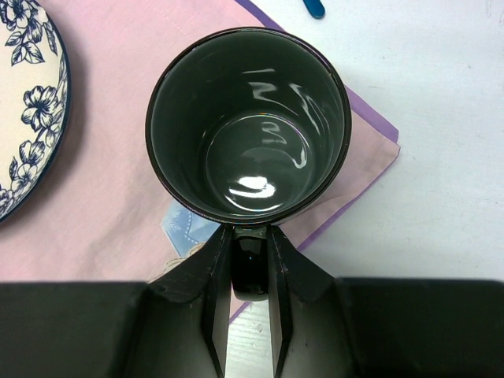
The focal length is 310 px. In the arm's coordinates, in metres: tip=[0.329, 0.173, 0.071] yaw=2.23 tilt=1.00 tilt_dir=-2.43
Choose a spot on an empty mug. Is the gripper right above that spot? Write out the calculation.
Empty mug: at (248, 126)
Spot straight below the gripper: (249, 231)
Error right in the image: about -0.002 m
Error up in the image: about 0.058 m
Image right, in the arm's axes = (cos(yaw), sin(yaw)) = (cos(2.23), sin(2.23)) = (-0.612, 0.790)
Image up, in the arm's axes = (-sin(yaw), cos(yaw)) = (-0.790, -0.612)
Move = error right * image right + error up * image up = -0.002 * (-0.612, 0.790) + 0.058 * (-0.790, -0.612) = (-0.045, -0.037) m
Goal = tip + move = (0.329, 0.173) + (-0.045, -0.037) = (0.284, 0.136) m
Length of the move = sqrt((-0.045)^2 + (-0.037)^2) = 0.058 m
Lined up (within 0.02 m)? 0.058 >= 0.02, so no
